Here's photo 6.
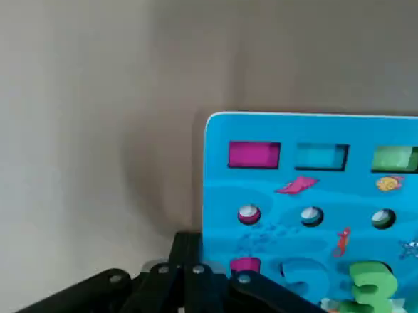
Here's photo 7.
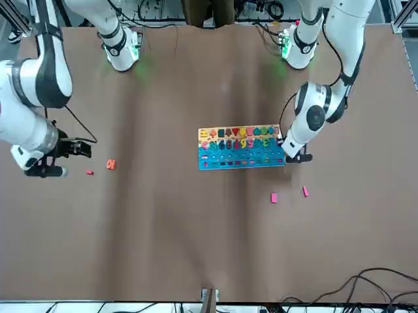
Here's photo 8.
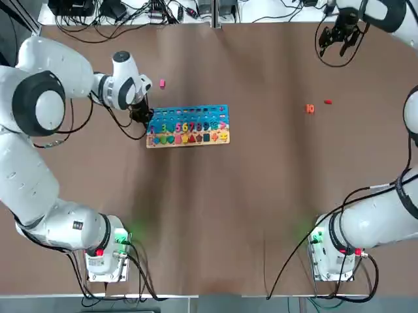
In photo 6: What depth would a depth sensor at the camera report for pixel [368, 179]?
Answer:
13.5 centimetres
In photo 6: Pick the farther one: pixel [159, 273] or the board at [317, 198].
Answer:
The board at [317, 198]
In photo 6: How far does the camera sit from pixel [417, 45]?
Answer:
12.6 centimetres
